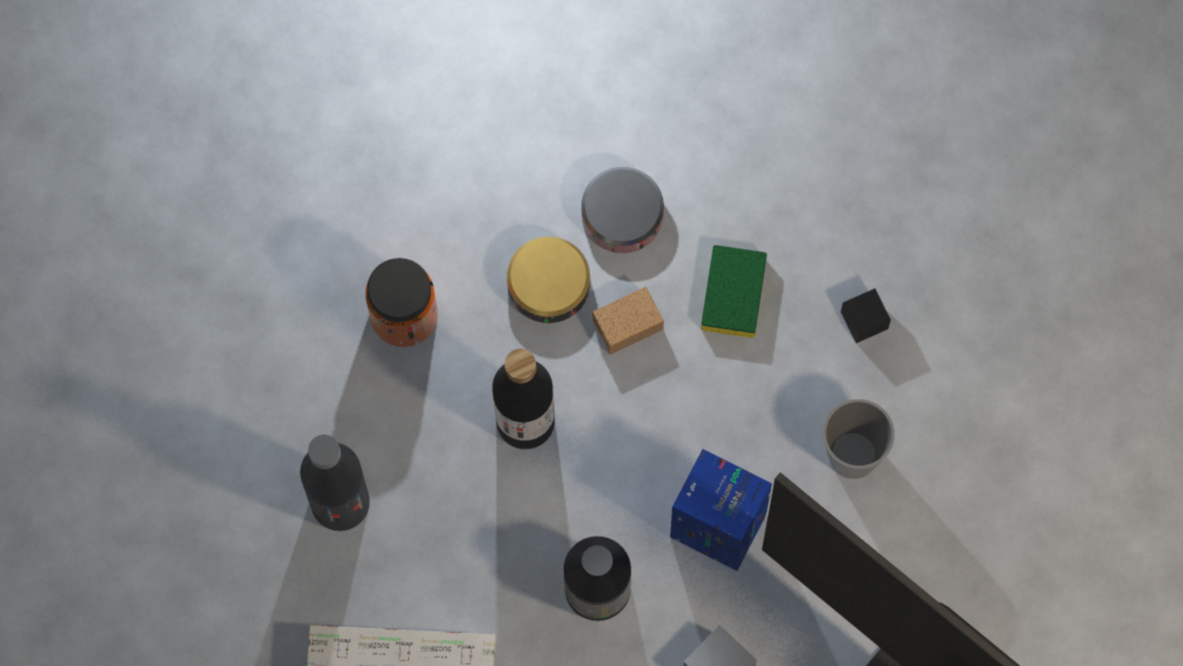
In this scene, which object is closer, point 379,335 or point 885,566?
point 885,566

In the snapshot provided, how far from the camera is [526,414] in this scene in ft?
12.394

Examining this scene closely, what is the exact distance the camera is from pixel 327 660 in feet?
12.531

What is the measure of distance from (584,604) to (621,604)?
53 millimetres

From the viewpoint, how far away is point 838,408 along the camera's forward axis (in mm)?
3829

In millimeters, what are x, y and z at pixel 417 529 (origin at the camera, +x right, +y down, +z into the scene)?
(-176, 199, 3893)

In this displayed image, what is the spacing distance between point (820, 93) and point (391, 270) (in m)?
0.502

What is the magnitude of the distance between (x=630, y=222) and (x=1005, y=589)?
53.3 cm

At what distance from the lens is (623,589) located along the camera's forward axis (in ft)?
12.391

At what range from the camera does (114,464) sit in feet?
12.836

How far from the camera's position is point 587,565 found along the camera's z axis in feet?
12.275

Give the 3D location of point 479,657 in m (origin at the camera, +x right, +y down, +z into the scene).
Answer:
(-0.111, 0.322, 3.819)

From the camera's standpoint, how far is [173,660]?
3860 millimetres

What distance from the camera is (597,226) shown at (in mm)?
3939

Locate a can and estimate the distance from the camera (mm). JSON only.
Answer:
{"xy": [622, 210], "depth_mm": 3943}

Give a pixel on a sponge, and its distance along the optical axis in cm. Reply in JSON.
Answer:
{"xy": [733, 291], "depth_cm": 393.1}

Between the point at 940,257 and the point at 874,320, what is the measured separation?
11.3 cm

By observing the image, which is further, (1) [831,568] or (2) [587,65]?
(2) [587,65]
